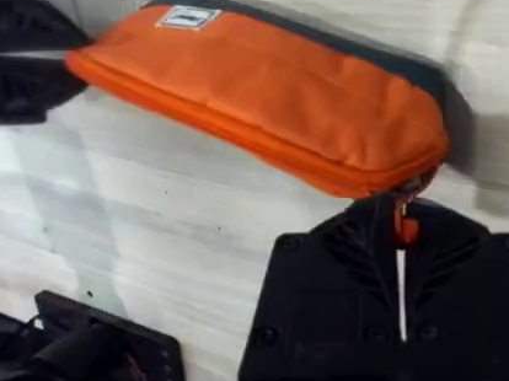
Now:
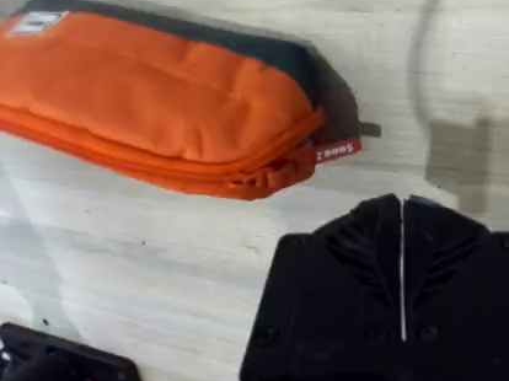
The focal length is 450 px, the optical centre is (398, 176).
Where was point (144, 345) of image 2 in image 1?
[194, 326]
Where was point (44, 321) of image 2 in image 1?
[89, 293]
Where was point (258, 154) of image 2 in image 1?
[414, 165]
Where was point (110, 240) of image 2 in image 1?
[184, 222]
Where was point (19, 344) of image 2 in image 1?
[57, 313]
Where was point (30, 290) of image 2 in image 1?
[79, 262]
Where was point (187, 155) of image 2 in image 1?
[350, 161]
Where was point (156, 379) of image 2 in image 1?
[200, 359]
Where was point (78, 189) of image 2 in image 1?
[161, 171]
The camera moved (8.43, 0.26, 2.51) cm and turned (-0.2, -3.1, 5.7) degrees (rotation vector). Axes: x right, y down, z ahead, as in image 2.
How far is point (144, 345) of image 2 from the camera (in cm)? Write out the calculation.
Same point in image 1: (194, 326)
Lens distortion: small
With the camera's turn undone = (194, 326) rotated by (0.2, 3.1, -5.7) degrees = (238, 339)
Disparity in x = 238 - 144 = 94 px
Pixels from centre = 238 - 398 = -160 px
Depth = (focal length * move right - pixels from centre * move ahead) / disparity = (450 * 8.43 - (-160) * 2.51) / 94 = (3793.5 - (-401.6)) / 94 = 4195.1 / 94 = 44.6 cm
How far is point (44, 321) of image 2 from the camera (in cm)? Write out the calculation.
Same point in image 1: (89, 293)
Lens distortion: small
With the camera's turn undone = (89, 293) rotated by (0.2, 3.1, -5.7) degrees = (136, 315)
Disparity in x = 136 - 44 = 92 px
Pixels from centre = 136 - 398 = -262 px
Depth = (focal length * move right - pixels from centre * move ahead) / disparity = (450 * 8.43 - (-262) * 2.51) / 92 = (3793.5 - (-657.62)) / 92 = 4451.12 / 92 = 48.4 cm
